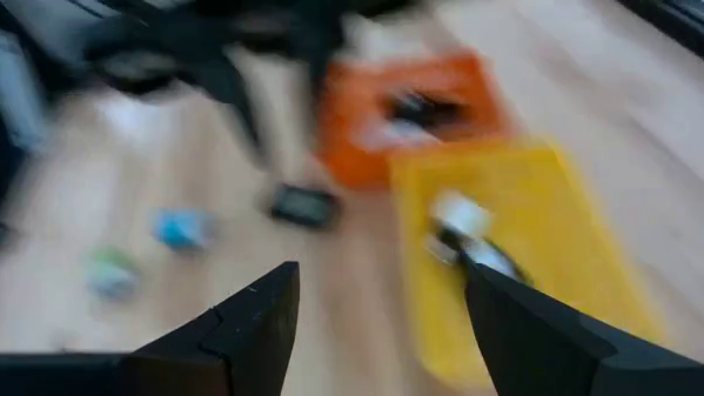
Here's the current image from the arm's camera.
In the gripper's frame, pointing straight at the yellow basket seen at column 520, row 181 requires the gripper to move down.
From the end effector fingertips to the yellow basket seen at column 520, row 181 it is 226 mm.
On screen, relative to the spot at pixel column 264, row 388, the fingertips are higher.
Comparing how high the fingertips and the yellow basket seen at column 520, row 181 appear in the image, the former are lower.
